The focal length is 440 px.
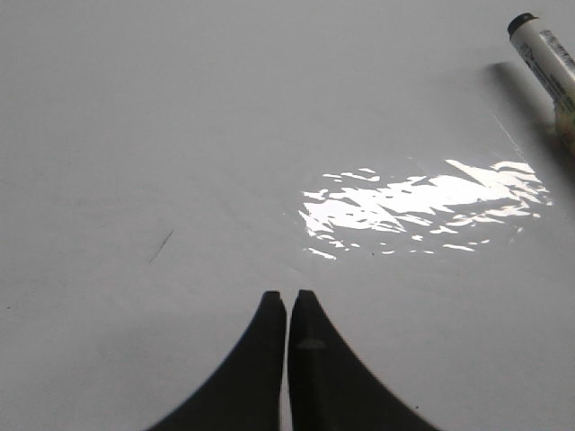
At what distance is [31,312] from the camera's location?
19.0cm

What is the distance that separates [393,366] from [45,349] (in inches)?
5.51

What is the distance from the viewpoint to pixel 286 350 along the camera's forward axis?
10.6 cm

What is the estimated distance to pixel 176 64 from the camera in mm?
254

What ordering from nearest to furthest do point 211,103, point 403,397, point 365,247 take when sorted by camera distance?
1. point 403,397
2. point 365,247
3. point 211,103

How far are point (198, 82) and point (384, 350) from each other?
0.17m

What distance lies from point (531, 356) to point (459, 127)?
111 mm

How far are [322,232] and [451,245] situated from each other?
57 millimetres

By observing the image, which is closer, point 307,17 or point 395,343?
point 395,343

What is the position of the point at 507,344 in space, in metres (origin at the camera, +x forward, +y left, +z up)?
(0.176, -0.086, -0.058)

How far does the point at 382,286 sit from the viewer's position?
0.621 feet

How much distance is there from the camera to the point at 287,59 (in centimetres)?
25.2

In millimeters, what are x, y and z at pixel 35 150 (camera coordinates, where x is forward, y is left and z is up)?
(230, 130, 24)

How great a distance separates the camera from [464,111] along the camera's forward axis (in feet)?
0.76

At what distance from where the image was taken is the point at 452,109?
23.2 cm

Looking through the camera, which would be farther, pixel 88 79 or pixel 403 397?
pixel 88 79

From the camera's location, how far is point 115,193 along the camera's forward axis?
0.22 m

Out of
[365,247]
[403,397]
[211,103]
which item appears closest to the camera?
[403,397]

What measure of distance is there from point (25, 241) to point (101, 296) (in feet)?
0.16

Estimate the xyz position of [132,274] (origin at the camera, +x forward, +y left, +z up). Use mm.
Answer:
(196, 69, -34)

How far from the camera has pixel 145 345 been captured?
0.595ft

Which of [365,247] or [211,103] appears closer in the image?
[365,247]

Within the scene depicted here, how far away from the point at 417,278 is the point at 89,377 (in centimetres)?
13.9
